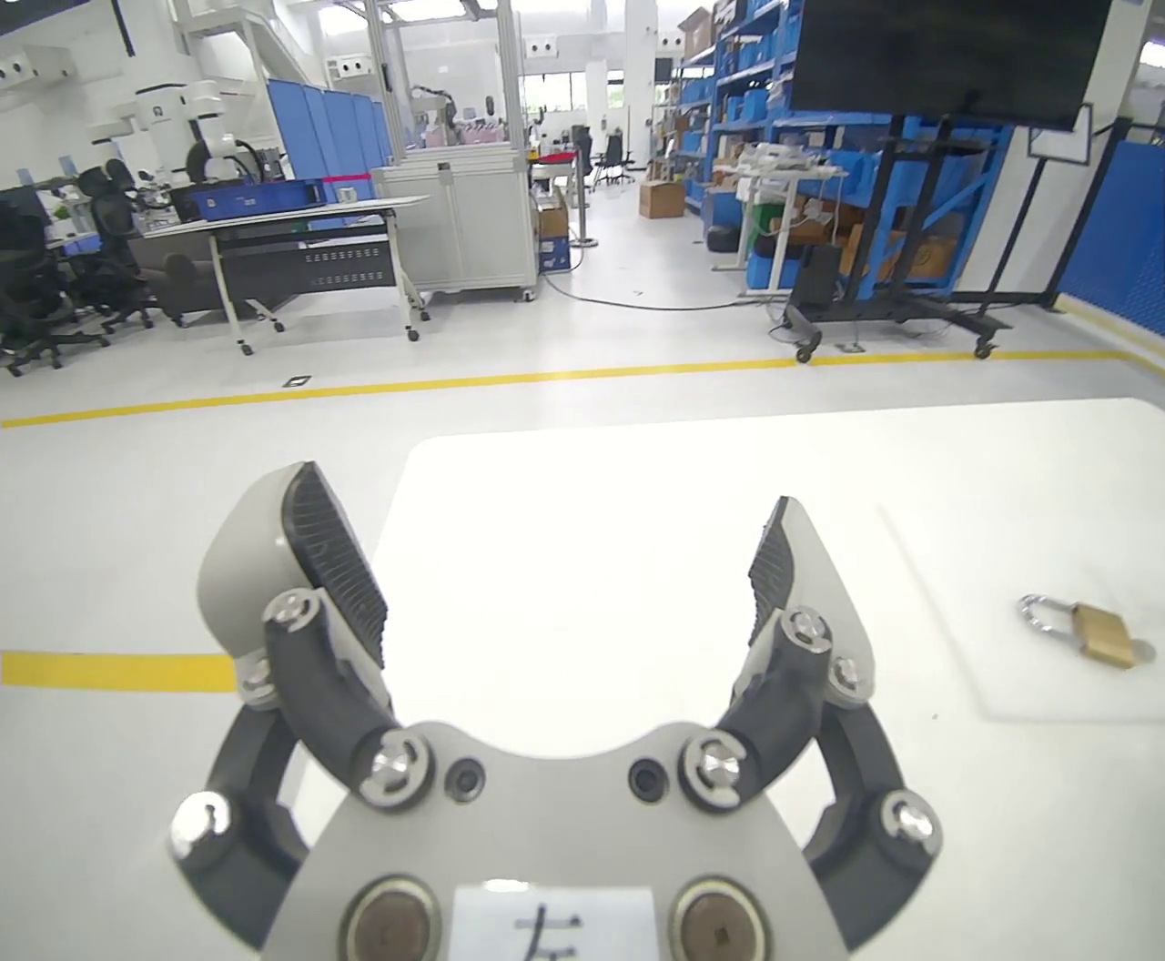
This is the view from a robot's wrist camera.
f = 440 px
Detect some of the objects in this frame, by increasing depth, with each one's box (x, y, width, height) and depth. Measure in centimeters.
- blue plastic bin: [190, 178, 136, 42], 219.1 cm
- black TV stand: [785, 116, 225, 247], 232.6 cm
- white folding table: [145, 196, 283, 160], 253.4 cm
- cardboard box: [840, 225, 117, 56], 253.6 cm
- blue plastic bin: [746, 251, 53, 39], 302.1 cm
- black office chair: [67, 159, 90, 174], 325.7 cm
- cardboard box: [538, 187, 32, 52], 358.1 cm
- blue plastic bin: [539, 238, 32, 35], 374.9 cm
- blue plastic bin: [741, 89, 27, 32], 390.1 cm
- cardboard box: [678, 7, 36, 52], 516.3 cm
- cardboard box: [639, 180, 46, 38], 581.7 cm
- black office chair: [593, 129, 40, 58], 698.3 cm

